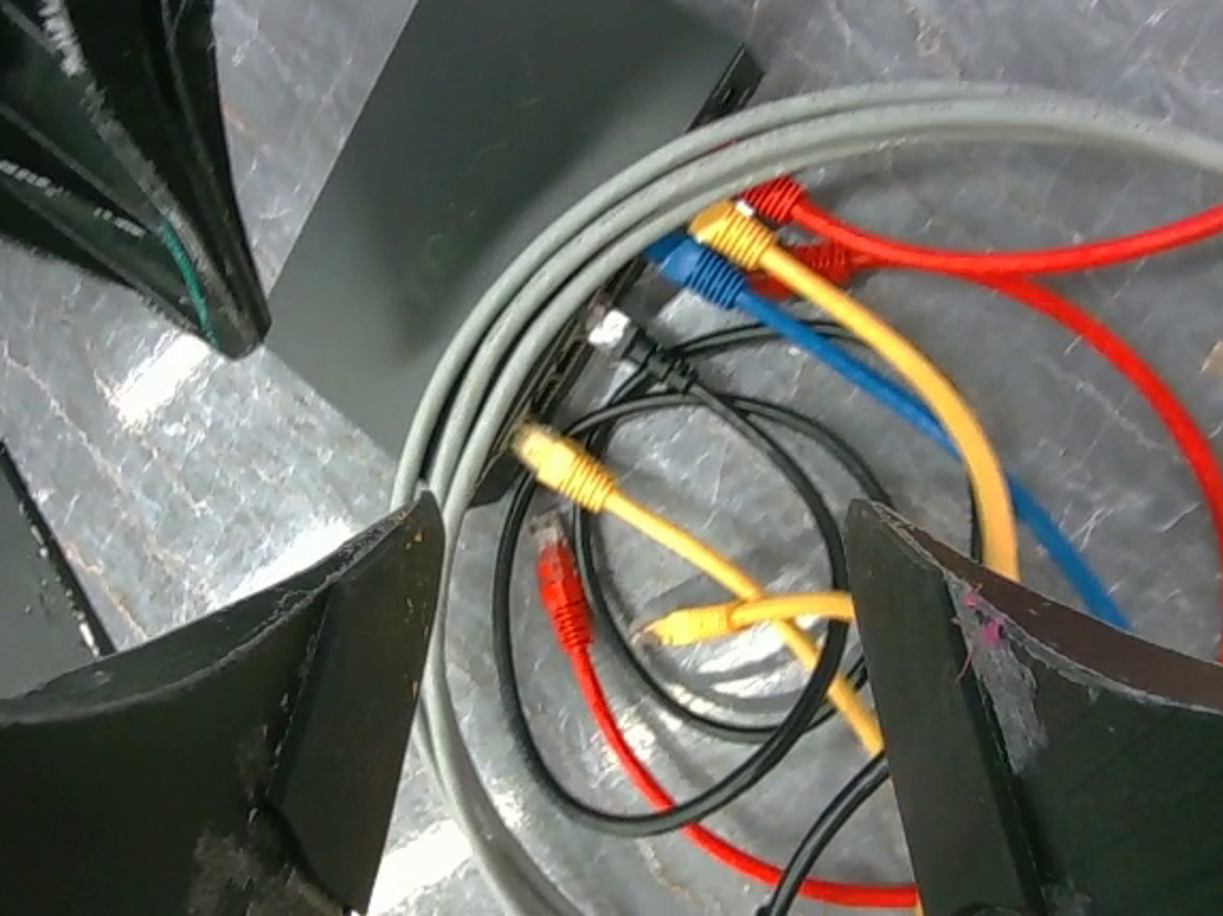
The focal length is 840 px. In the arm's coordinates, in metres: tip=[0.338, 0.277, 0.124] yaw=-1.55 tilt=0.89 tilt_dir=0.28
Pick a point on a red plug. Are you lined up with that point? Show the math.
Red plug: at (557, 569)
Going straight down, the gripper lands at: (756, 470)
Offset right in the image ≈ -0.063 m
Offset up in the image ≈ -0.032 m
Image right, in the arm's axes = (cos(yaw), sin(yaw)) = (cos(-1.55), sin(-1.55)) = (0.021, -1.000)
Image up, in the arm's axes = (-sin(yaw), cos(yaw)) = (1.000, 0.021)
Move = offset right * image right + offset up * image up = -0.063 * (0.021, -1.000) + (-0.032) * (1.000, 0.021) = (-0.033, 0.062) m
Goal = tip + move = (0.338, 0.277) + (-0.033, 0.062) = (0.305, 0.339) m
Distance to move = sqrt((-0.033)^2 + 0.062^2) = 0.070 m
Lined up (within 0.02 m)? 0.070 >= 0.02, so no
